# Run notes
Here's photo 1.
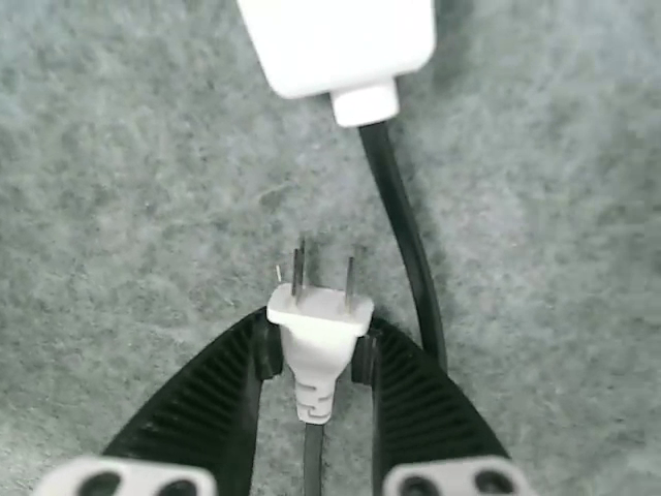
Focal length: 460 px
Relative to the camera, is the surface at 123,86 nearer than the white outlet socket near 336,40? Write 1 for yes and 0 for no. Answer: 0
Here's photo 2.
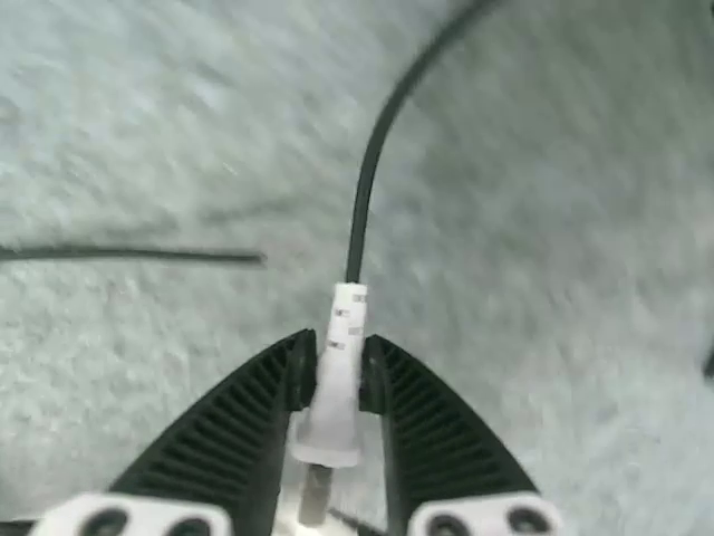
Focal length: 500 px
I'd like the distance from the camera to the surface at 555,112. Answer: 135 mm
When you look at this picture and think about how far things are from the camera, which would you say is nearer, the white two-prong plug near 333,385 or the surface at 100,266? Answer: The white two-prong plug near 333,385
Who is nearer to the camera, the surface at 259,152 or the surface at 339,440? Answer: The surface at 339,440
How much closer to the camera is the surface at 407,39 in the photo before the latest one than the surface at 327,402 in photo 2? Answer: 48 mm
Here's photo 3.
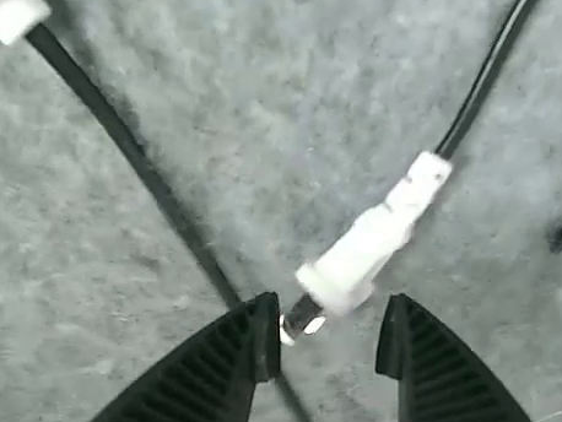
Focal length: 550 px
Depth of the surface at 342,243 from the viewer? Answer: 135 mm
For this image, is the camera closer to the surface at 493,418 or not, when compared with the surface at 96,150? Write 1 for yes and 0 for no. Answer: 1
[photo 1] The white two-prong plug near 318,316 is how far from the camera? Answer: 108 mm
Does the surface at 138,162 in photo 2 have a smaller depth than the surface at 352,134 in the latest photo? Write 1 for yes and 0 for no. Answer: 0
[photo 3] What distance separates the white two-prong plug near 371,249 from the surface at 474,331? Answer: 39 mm
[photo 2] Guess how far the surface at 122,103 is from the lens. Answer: 145 mm
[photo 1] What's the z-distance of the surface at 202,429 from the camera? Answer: 87 mm
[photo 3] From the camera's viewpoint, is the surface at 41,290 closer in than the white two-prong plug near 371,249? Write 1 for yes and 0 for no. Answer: 0
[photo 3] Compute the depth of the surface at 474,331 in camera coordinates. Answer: 143 mm
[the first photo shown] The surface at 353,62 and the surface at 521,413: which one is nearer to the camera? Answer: The surface at 353,62
